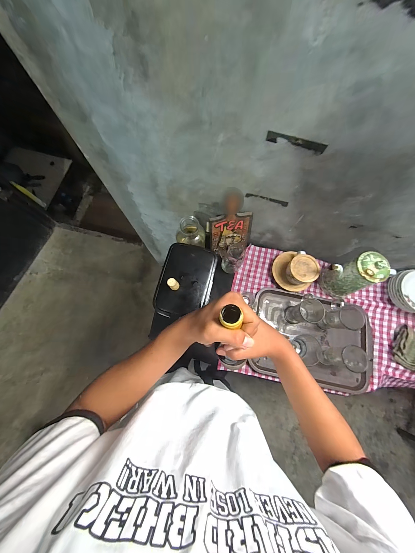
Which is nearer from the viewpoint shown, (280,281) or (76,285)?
(280,281)

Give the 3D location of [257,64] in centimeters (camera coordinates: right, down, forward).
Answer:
(7.6, -32.4, 30.3)

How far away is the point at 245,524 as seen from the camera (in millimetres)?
180

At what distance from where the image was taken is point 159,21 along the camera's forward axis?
0.291m

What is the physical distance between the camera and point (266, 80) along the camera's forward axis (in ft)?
1.044

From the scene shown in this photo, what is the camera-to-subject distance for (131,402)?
0.304 meters

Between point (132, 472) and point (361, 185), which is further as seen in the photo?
point (361, 185)

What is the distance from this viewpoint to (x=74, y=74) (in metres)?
0.390

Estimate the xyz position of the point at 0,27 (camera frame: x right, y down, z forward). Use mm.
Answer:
(-360, -432, 344)

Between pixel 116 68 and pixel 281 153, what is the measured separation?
1.157 ft

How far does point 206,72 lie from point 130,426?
54.1 centimetres

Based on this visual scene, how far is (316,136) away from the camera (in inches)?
14.79

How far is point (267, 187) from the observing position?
53.9 centimetres

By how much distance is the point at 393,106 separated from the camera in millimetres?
312

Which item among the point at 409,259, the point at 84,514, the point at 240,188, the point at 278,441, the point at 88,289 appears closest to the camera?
the point at 84,514

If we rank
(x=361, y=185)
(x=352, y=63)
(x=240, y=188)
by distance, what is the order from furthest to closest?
(x=240, y=188)
(x=361, y=185)
(x=352, y=63)

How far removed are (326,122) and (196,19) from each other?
25.4 centimetres

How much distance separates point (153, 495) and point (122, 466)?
3.9 centimetres

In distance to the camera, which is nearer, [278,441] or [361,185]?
[361,185]

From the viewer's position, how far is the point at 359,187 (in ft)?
1.513

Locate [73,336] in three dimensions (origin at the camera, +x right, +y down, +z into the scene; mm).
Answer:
(-980, 438, 1453)

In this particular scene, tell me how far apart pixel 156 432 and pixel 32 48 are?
675mm

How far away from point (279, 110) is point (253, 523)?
1.829 feet
